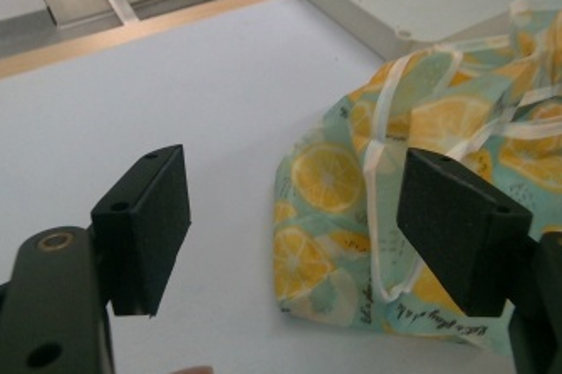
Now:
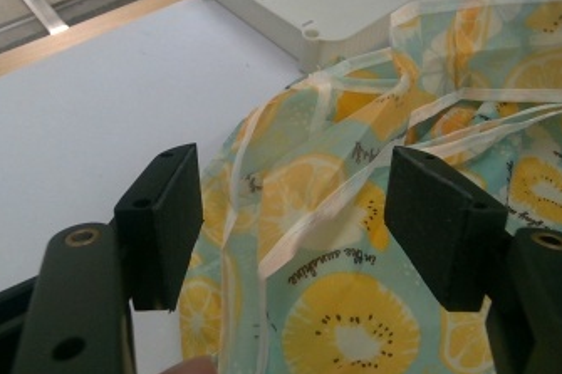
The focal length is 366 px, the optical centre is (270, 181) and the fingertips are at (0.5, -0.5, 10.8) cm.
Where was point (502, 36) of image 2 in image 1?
out of view
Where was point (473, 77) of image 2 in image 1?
out of view
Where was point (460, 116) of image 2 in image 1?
[558, 111]
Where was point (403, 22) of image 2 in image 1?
[521, 11]
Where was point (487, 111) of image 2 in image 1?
out of view
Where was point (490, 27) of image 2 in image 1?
out of view
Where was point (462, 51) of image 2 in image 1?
[561, 47]
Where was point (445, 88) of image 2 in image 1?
[541, 81]
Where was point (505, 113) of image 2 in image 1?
out of view
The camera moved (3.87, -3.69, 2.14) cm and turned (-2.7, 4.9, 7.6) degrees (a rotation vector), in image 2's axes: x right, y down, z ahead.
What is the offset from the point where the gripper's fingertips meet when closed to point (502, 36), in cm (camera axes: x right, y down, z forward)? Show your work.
Match in image 1: out of view, so can't triangulate
Depth by eye ≈ 19.3 cm
Right of the camera ≈ 12.4 cm
Down from the camera ≈ -7.8 cm
From the fingertips = (right, down, depth) - fingertips = (12.4, -7.8, 19.3) - (0.5, -0.5, 10.8) = (11.9, -7.3, 8.5) cm
Is that point where the fingertips would close? no
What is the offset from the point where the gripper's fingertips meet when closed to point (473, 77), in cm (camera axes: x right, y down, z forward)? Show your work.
Match in image 1: out of view, so can't triangulate
Depth by eye ≈ 20.1 cm
Right of the camera ≈ 11.3 cm
Down from the camera ≈ -5.7 cm
From the fingertips = (right, down, depth) - fingertips = (11.3, -5.7, 20.1) - (0.5, -0.5, 10.8) = (10.8, -5.2, 9.3) cm
Is that point where the fingertips would close? no
